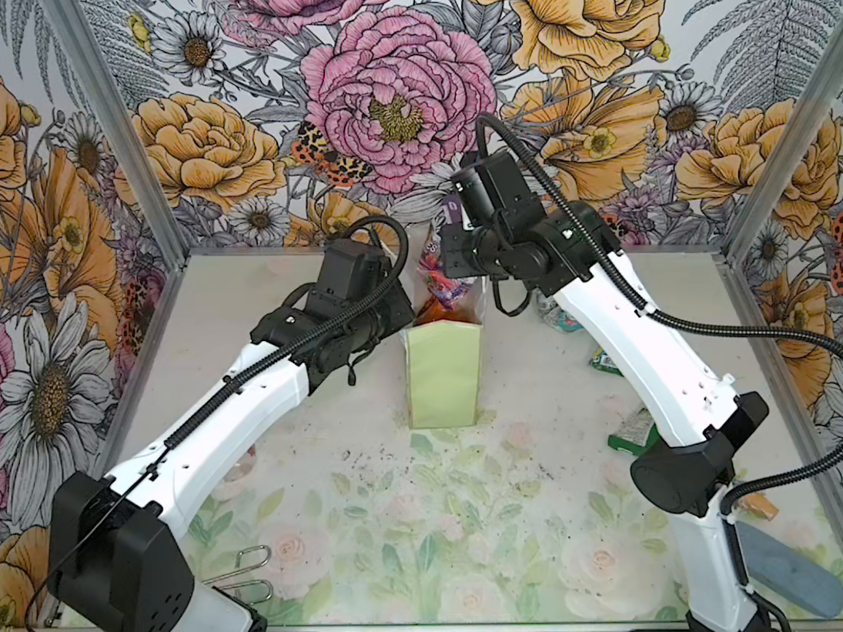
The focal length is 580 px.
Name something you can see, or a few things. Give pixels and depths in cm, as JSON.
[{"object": "metal paper clip", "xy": [223, 579], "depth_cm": 82.6}]
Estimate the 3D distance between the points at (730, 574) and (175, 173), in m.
1.098
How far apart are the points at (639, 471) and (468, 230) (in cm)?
32.0
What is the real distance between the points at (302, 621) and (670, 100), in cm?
100.7
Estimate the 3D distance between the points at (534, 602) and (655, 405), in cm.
42.2
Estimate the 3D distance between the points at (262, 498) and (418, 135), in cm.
67.2
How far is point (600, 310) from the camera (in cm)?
52.5
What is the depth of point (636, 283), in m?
0.531
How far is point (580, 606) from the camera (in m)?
0.807
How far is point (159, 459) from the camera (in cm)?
45.6
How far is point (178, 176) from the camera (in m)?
1.133
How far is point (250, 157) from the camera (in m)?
1.102
